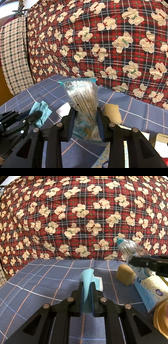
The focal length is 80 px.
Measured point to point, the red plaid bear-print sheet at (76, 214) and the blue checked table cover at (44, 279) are 30.6 cm apart.
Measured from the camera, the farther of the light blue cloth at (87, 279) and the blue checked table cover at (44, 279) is the blue checked table cover.
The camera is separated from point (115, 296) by 19.8 cm.
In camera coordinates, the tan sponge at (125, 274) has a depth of 23.5 cm.
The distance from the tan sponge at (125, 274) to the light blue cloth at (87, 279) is 18.5 cm.
